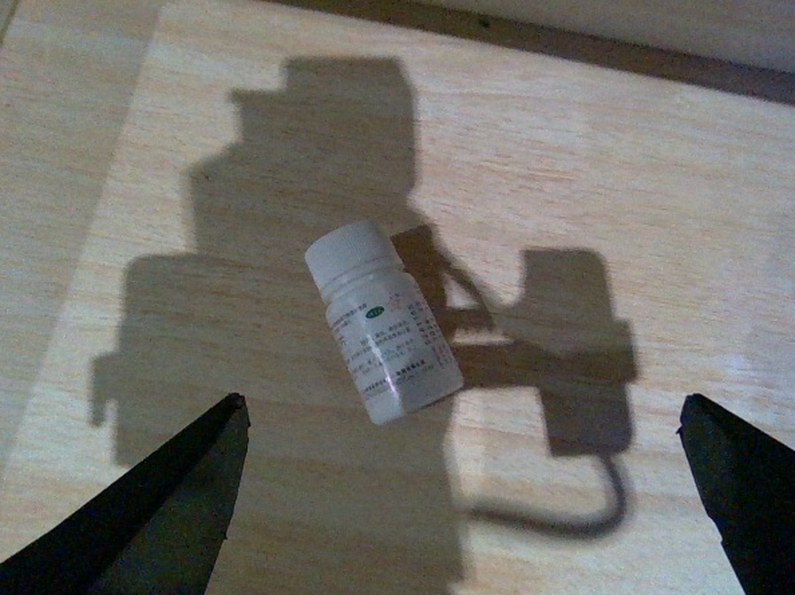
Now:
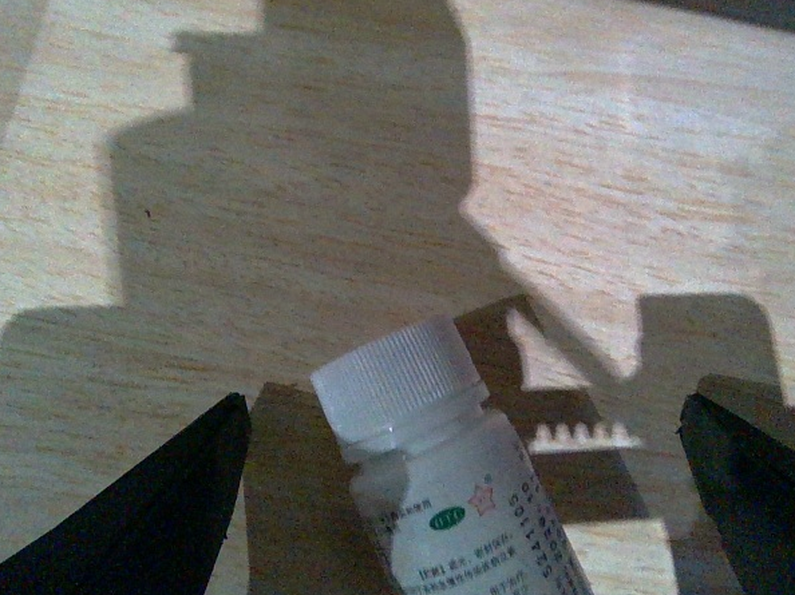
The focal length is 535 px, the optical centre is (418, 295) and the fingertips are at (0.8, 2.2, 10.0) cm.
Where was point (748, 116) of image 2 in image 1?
[575, 119]
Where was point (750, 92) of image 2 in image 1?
[576, 104]
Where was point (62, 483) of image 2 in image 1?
[158, 331]
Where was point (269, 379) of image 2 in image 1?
[282, 270]
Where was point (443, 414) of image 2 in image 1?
[373, 265]
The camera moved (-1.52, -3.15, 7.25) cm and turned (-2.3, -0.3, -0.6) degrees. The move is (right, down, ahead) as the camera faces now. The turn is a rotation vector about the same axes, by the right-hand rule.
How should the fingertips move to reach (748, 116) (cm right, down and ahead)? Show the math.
Match in image 1: (575, 119)
Lens distortion: small
With the camera's turn undone = (575, 119) rotated by (2.3, 0.3, 0.6) degrees = (582, 96)
Disparity in x = 582 - 748 = -166 px
Pixels from centre = 582 - 418 = 164 px
Depth = (focal length × move right - pixels from centre × move ahead) / disparity = (535 × (-1.52) - 164 × 7.25) / (-166) = (-813.2 - 1189) / (-166) = -2002.2 / (-166) = 12.1 cm
Right of the camera = (x - centre x) × depth / focal length = (748 - 418) × 12.1 / 535 = 7.5 cm
Down from the camera = (y - centre y) × depth / focal length = (116 - 295) × 12.1 / 535 = -4.0 cm
Offset = (right, down, depth) - fingertips = (7.5, -4.0, 12.1) - (0.8, 2.2, 10.0) = (6.7, -6.2, 2.1) cm
Between the fingers? no
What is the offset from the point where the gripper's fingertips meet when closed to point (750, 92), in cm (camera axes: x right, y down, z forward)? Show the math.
Match in image 1: (576, 104)
Lens distortion: small
With the camera's turn undone = (576, 104) rotated by (2.3, 0.3, 0.6) degrees = (584, 81)
Disparity in x = 584 - 750 = -166 px
Pixels from centre = 584 - 418 = 166 px
Depth = (focal length × move right - pixels from centre × move ahead) / disparity = (535 × (-1.52) - 166 × 7.25) / (-166) = (-813.2 - 1203.5) / (-166) = -2016.7 / (-166) = 12.1 cm
Right of the camera = (x - centre x) × depth / focal length = (750 - 418) × 12.1 / 535 = 7.5 cm
Down from the camera = (y - centre y) × depth / focal length = (92 - 295) × 12.1 / 535 = -4.6 cm
Offset = (right, down, depth) - fingertips = (7.5, -4.6, 12.1) - (0.8, 2.2, 10.0) = (6.7, -6.8, 2.1) cm
Between the fingers? no
